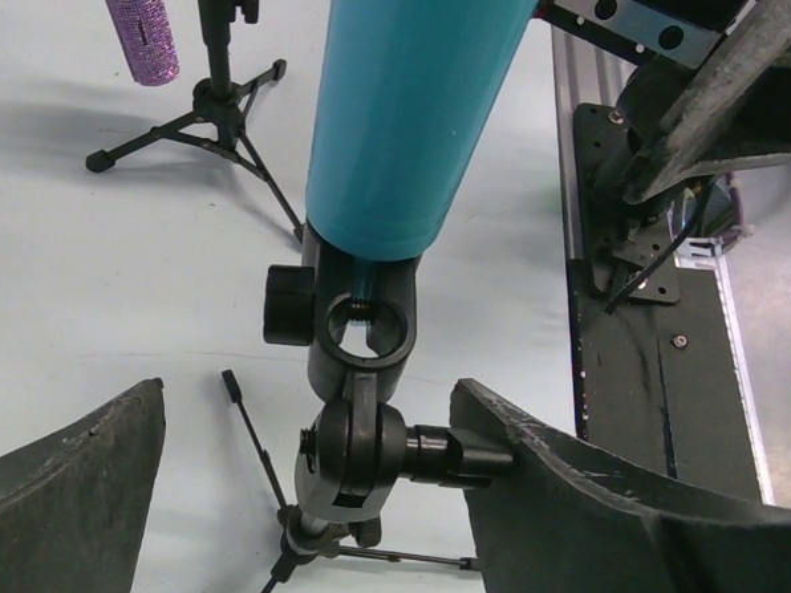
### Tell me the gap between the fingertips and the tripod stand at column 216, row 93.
roughly 0.333 metres

